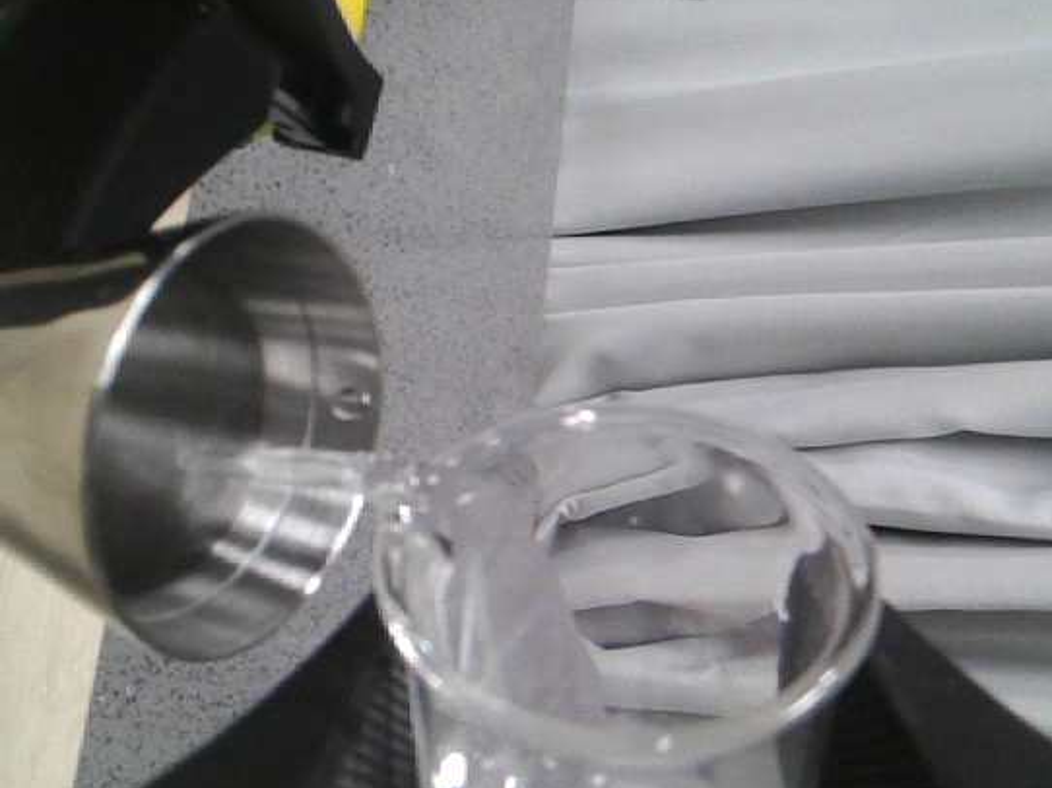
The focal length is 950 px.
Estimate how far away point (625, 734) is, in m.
0.08
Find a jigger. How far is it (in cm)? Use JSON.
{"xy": [222, 338], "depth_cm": 10.4}
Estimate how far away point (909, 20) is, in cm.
63.0
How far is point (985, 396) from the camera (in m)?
0.51
